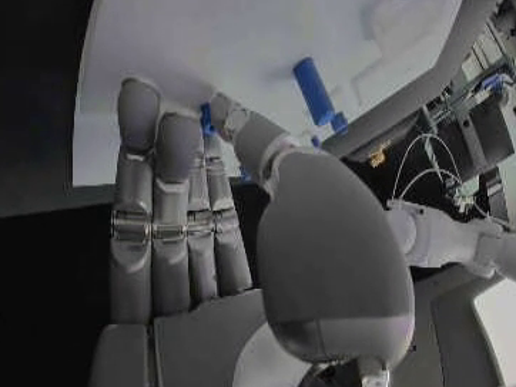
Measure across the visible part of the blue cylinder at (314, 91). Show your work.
True size: about 3.9 cm
Opposite edges: (302, 61), (327, 123)
Size in the image = sqrt((327 - 302)^2 + (123 - 61)^2) = 67 px
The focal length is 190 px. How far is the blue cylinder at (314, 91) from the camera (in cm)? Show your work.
Depth = focal length * true size / size in the image = 190 * 3.9 / 67 = 11.1 cm
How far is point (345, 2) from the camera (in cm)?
9.4
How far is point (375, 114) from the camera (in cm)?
36.7
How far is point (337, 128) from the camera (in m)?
0.243
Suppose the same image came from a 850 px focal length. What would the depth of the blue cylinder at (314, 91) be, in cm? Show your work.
Depth = focal length * true size / size in the image = 850 * 3.9 / 67 = 49.5 cm
